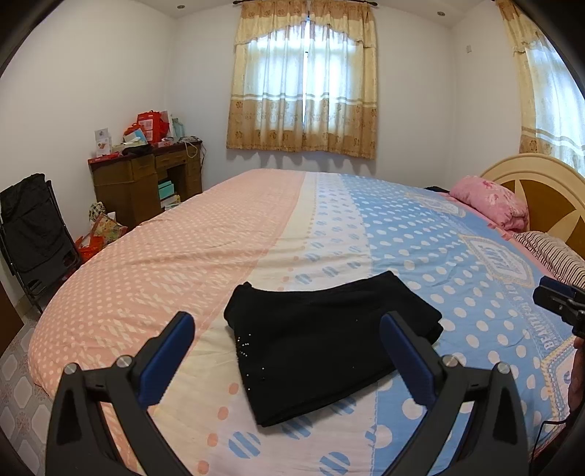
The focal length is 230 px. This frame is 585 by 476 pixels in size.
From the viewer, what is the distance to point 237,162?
7.594ft

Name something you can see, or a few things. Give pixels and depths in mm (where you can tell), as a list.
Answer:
- folded pants (322, 344): 237 mm
- headboard (541, 190)

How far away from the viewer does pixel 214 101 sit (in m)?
1.997

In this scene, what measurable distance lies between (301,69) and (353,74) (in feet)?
1.716

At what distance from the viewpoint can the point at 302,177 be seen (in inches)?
50.61

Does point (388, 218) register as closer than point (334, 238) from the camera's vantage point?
No

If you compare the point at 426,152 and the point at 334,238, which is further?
the point at 426,152

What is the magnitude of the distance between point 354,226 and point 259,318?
18.43 inches

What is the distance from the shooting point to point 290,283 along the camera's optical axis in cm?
38.4

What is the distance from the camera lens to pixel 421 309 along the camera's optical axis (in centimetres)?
27.2

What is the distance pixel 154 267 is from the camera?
0.371m

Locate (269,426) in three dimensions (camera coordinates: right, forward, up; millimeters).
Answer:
(-16, 168, -171)

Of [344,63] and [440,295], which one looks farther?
[344,63]

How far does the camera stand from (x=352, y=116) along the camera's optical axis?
6.095 ft

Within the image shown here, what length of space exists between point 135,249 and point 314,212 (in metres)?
0.540

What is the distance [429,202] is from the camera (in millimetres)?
1007

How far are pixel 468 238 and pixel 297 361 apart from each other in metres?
0.785

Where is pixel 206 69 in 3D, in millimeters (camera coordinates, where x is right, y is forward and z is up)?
(-901, 1807, 2062)
